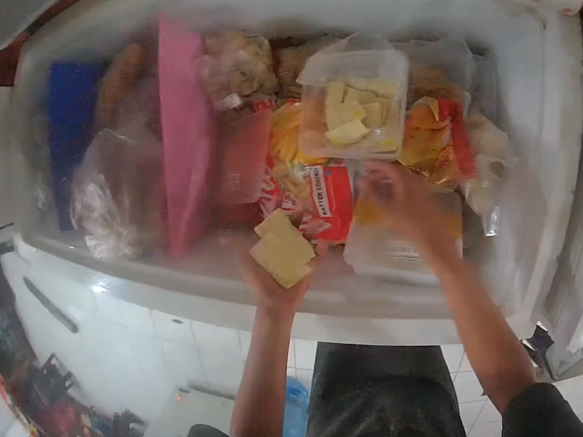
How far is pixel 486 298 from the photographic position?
0.288 m

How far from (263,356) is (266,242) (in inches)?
6.27

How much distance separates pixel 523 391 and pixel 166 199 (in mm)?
627

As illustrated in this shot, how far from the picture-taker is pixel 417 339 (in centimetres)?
42.0

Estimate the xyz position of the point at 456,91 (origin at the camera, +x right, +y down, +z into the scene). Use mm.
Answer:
(280, -230, 424)

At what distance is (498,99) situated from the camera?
0.436 meters

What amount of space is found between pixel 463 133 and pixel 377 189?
0.220m

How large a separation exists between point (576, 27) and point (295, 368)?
5.763 feet

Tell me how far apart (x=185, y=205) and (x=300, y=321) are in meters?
0.311

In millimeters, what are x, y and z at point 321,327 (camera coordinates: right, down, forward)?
(45, 184, 472)

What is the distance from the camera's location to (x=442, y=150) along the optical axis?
0.447m

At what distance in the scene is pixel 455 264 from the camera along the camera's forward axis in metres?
0.307

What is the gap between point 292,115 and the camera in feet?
1.762

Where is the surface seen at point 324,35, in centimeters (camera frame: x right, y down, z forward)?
(5.2, -42.3, 58.5)

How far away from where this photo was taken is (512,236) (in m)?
0.403

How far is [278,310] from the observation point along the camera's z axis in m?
0.387

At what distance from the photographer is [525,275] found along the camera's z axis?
0.370m
